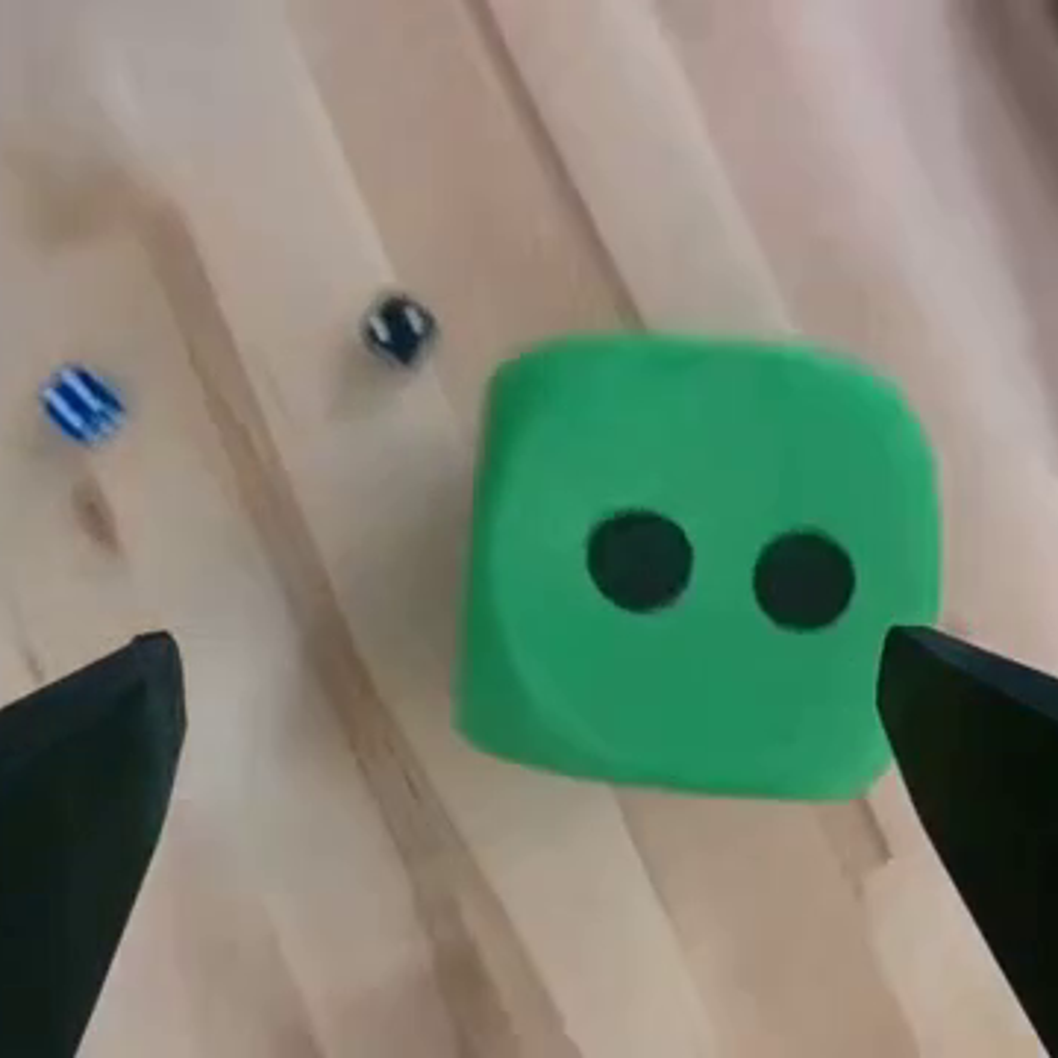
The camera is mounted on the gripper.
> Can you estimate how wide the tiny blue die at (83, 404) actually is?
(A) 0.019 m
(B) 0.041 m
(A) 0.019 m
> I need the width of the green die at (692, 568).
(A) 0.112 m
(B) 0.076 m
(B) 0.076 m
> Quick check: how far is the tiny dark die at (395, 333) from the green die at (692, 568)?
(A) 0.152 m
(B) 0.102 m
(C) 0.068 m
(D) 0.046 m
(B) 0.102 m
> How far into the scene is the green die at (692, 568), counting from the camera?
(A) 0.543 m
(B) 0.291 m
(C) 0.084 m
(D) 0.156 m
(D) 0.156 m
